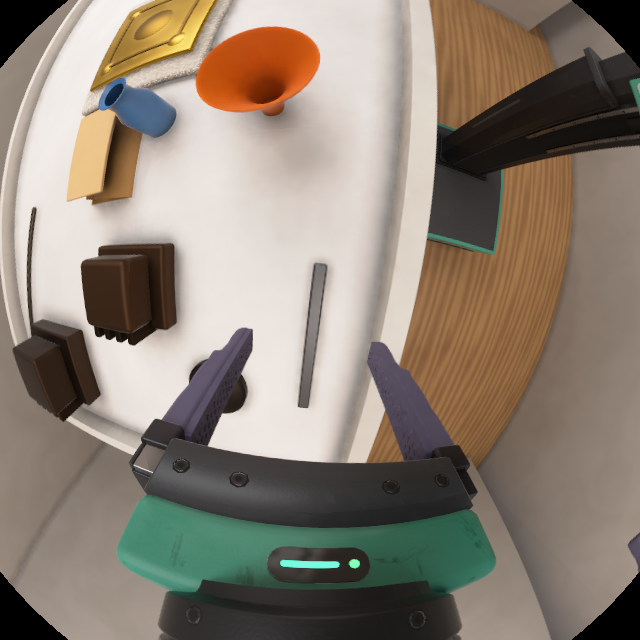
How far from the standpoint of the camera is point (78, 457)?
0.80 metres

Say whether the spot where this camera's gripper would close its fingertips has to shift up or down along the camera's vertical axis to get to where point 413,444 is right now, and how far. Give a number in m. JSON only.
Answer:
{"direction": "down", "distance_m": 0.031}

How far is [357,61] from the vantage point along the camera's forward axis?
7.14 inches

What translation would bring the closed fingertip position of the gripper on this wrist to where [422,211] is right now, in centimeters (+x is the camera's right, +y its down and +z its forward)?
(10.6, -12.4, 4.2)

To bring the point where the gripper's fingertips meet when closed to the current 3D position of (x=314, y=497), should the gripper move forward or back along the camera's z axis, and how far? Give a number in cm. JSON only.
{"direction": "back", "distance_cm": 12.2}

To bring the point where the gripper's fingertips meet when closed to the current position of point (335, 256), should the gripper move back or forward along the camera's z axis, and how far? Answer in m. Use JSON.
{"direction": "forward", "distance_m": 0.103}

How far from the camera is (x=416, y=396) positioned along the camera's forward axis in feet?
0.35

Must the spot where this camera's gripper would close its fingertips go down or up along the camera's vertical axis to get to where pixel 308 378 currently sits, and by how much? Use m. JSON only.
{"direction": "down", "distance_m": 0.058}

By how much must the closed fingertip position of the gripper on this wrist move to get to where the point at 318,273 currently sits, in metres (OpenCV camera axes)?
(0.004, -0.070, 0.101)

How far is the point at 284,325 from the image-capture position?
11.70 inches

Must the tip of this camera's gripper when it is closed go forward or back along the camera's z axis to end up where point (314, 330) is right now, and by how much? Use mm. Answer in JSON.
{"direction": "forward", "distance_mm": 124}

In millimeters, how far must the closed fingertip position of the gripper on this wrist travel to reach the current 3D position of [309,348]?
133

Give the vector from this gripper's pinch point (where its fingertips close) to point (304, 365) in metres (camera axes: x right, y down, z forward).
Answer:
(-0.014, 0.040, 0.139)

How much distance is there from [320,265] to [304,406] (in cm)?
19.3

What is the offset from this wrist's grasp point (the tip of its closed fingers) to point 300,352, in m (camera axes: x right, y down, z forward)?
(-0.019, 0.023, 0.142)

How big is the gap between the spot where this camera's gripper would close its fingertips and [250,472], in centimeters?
11.9

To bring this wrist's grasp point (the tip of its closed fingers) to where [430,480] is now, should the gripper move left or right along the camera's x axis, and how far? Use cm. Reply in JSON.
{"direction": "right", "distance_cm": 3.5}

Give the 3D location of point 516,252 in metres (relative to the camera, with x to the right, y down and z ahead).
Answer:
(1.019, -0.350, 0.952)
